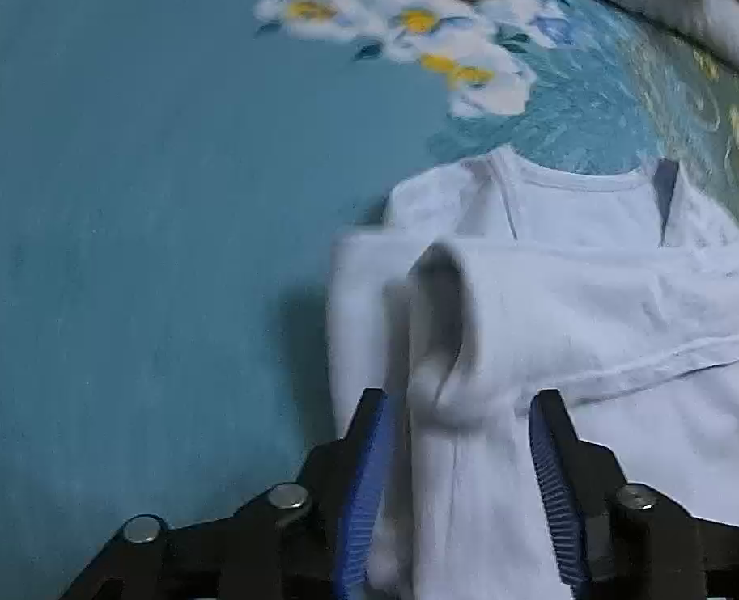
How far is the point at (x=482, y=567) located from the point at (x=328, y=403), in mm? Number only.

89

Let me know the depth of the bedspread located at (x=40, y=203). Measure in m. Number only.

0.157

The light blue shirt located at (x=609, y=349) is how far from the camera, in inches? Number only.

7.8

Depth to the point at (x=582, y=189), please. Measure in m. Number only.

0.256

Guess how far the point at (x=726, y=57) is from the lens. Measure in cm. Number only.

41.3

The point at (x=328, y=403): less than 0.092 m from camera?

No.

